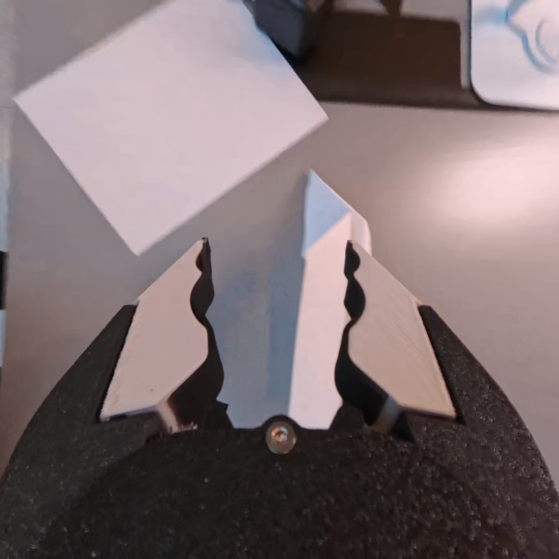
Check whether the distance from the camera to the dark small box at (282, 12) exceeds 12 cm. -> Yes
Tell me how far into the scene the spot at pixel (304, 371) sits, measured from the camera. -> ~30.6 cm
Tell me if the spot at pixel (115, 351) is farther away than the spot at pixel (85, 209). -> No
